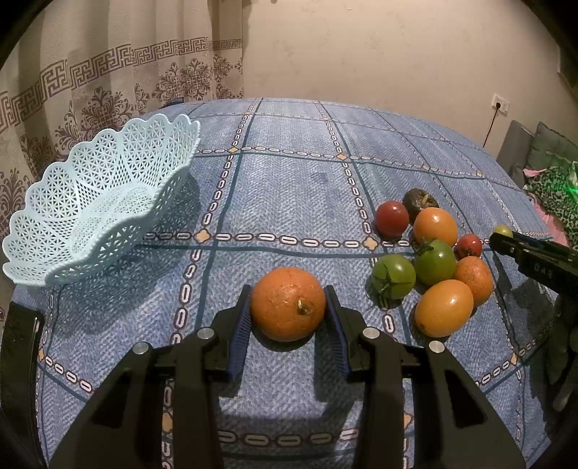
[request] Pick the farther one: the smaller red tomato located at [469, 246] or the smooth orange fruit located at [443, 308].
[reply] the smaller red tomato
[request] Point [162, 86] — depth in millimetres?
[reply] about 414 mm
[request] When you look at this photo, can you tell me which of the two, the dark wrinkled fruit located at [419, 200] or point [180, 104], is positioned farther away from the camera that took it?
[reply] point [180, 104]
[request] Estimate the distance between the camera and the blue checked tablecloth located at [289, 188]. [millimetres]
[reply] about 200 mm
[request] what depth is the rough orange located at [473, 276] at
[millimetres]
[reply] about 112 mm
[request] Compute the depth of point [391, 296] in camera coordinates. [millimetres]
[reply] about 123 mm
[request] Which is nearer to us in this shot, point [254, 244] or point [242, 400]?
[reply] point [242, 400]
